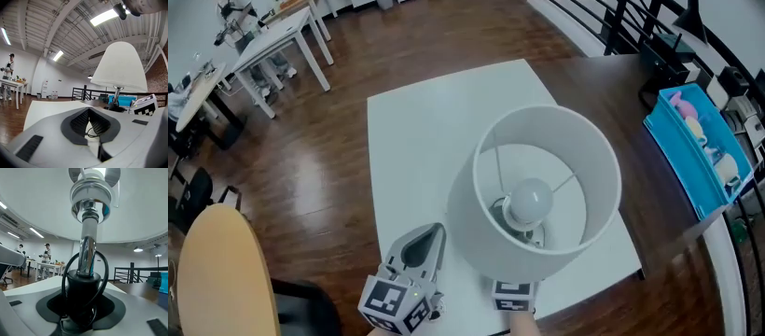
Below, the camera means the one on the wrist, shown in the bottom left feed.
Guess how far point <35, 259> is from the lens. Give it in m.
3.807 metres.
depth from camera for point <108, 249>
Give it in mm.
4144 millimetres.
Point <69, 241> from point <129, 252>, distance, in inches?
188.3 inches.
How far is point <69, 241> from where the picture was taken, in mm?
4281 millimetres.
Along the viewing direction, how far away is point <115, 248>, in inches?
163.1 inches.
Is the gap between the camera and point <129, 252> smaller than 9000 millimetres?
Yes.
